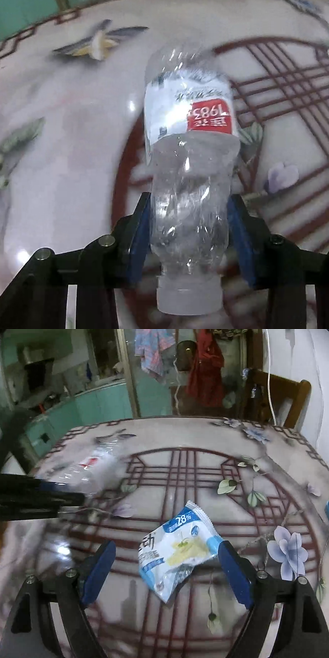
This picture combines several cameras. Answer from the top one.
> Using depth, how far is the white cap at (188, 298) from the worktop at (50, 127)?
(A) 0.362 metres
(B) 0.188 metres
(B) 0.188 metres
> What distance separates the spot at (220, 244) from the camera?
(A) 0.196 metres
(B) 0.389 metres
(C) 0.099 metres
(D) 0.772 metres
(C) 0.099 metres
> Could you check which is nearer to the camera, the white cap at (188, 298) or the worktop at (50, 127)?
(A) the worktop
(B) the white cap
(B) the white cap
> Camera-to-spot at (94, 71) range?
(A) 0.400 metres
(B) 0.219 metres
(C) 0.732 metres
(B) 0.219 metres
